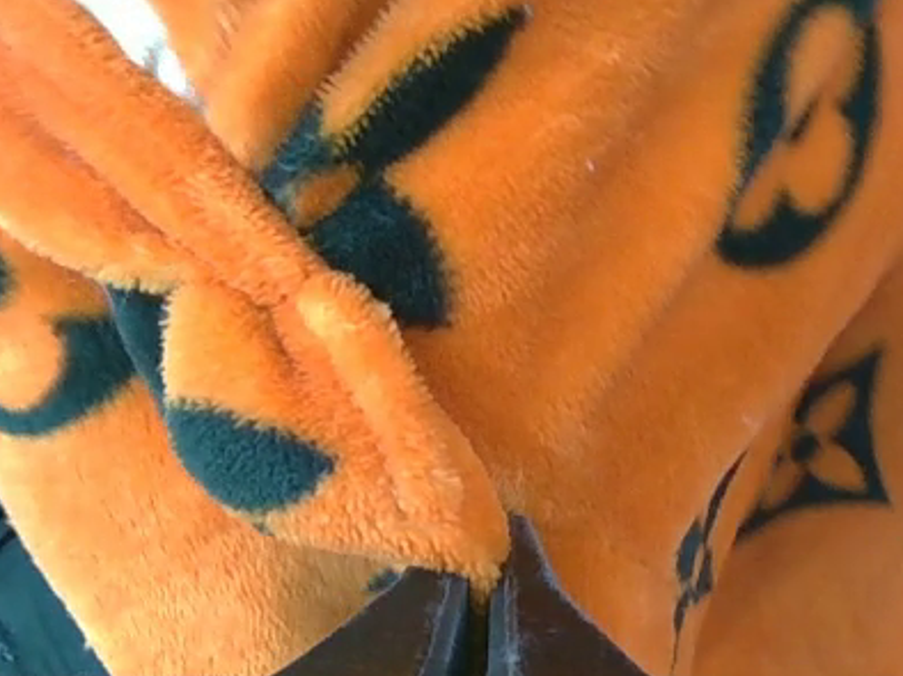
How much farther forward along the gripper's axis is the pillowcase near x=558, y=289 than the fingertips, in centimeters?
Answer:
2.8 centimeters along the approach axis.
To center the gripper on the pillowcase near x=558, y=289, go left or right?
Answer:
Right, that's it.
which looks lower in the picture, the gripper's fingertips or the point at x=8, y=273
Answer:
In the picture, the gripper's fingertips appear lower than the point at x=8, y=273.
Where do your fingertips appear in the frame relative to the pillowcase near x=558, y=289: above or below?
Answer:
In the frame, the fingertips are below the pillowcase near x=558, y=289.
